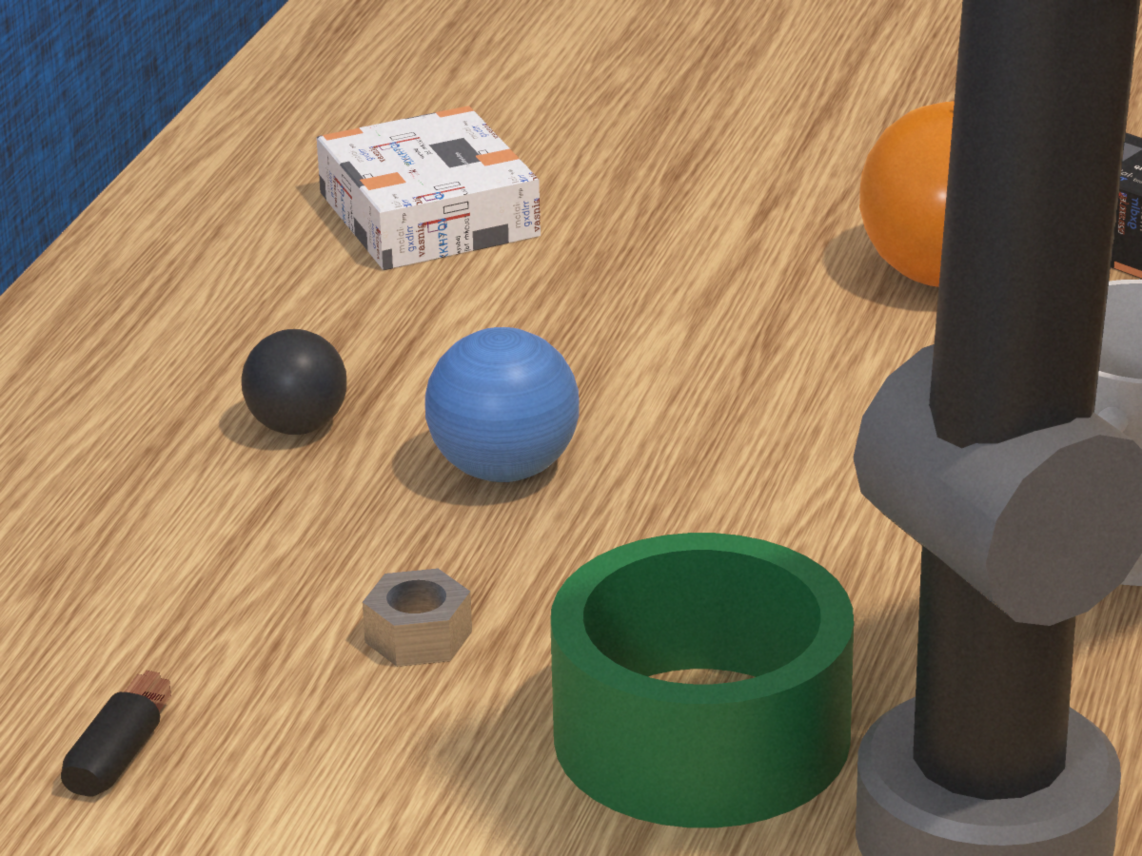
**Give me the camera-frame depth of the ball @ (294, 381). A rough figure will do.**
1213mm

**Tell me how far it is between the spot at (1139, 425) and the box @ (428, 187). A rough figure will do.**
364mm

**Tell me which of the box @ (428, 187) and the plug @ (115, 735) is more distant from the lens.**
The box

